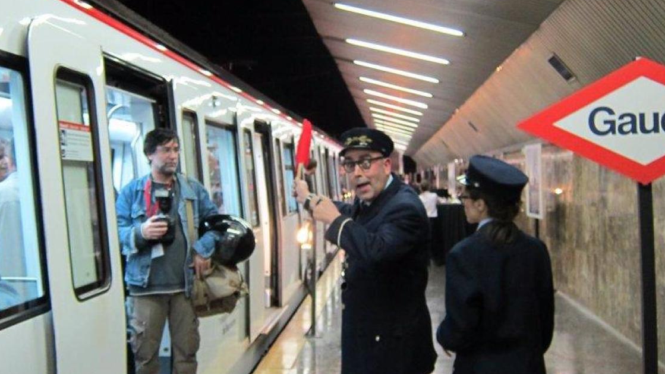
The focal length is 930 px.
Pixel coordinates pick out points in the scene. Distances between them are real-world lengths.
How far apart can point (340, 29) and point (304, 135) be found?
8.25 meters

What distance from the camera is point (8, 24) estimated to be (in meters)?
3.19

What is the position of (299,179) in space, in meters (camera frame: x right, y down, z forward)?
(-0.15, -0.03, 4.16)

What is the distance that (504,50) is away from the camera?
1129 centimetres

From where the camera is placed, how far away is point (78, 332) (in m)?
3.52

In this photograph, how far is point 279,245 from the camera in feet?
30.6

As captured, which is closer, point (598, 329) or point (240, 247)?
point (240, 247)

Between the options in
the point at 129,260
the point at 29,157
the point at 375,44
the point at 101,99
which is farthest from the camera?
the point at 375,44

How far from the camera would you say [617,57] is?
8.16 m

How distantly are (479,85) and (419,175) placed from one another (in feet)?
97.8

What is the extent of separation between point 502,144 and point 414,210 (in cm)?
1458

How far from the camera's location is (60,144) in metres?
3.46

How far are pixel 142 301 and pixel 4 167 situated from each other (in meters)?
1.95

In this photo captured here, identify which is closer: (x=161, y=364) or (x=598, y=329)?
(x=161, y=364)

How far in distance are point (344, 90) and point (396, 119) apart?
782 centimetres

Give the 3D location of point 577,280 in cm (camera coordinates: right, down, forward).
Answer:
(311, 118, 1188)

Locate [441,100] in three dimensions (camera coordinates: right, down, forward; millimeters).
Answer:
(2183, -1734, 18665)

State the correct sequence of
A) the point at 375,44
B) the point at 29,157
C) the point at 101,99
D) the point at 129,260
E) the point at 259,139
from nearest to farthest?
the point at 29,157 < the point at 101,99 < the point at 129,260 < the point at 259,139 < the point at 375,44

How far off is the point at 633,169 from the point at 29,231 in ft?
7.61

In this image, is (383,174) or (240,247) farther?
(240,247)

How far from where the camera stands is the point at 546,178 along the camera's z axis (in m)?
12.9

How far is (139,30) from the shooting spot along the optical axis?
5356 millimetres

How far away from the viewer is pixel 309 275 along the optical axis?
426 inches
